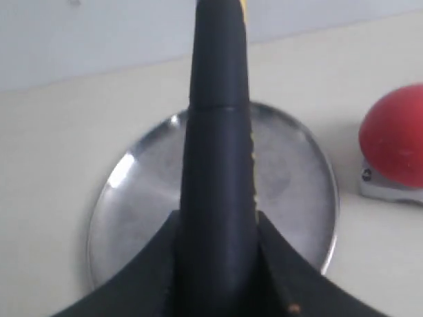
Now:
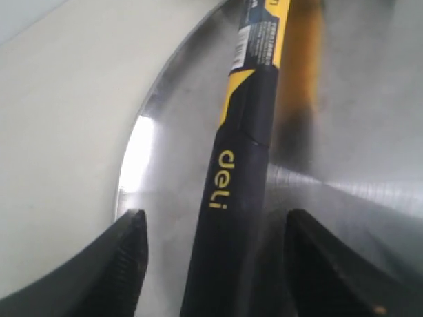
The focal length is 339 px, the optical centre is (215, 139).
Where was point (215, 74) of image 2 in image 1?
[174, 148]
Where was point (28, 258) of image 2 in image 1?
[21, 233]
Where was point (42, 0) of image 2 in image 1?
[75, 76]
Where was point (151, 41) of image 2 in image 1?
[142, 122]
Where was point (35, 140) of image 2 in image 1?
[45, 161]
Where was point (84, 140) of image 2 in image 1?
[83, 168]
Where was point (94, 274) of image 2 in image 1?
on the gripper
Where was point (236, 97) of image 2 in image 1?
moved
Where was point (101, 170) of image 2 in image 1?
[91, 187]
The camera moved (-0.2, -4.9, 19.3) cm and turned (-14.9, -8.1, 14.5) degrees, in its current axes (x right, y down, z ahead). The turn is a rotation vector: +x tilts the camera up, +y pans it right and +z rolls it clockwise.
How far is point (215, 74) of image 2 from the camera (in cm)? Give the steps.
Same point in image 1: (174, 148)
Lens distortion: small
Without the rotation = (174, 148) rotated by (14.9, 8.1, -14.5) degrees = (214, 64)
Parallax in y = 64 − 74 = -10 px
Pixels from centre = 64 − 139 = -75 px
Depth = (focal length × move down − pixels from centre × move ahead) ÷ parallax = (339 × (-4.9) − (-75) × 19.3) ÷ (-10) = (-1661.1 − (-1447.5)) ÷ (-10) = -213.6 ÷ (-10) = 21.4 cm
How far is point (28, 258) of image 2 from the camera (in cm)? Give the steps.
Same point in image 1: (21, 233)
Lens distortion: small
Without the rotation = (21, 233) rotated by (14.9, 8.1, -14.5) degrees = (103, 175)
Parallax in y = 175 − 258 = -83 px
Pixels from centre = 175 − 139 = 36 px
Depth = (focal length × move down − pixels from centre × move ahead) ÷ parallax = (339 × (-4.9) − 36 × 19.3) ÷ (-83) = (-1661.1 − 694.8) ÷ (-83) = -2355.9 ÷ (-83) = 28.4 cm
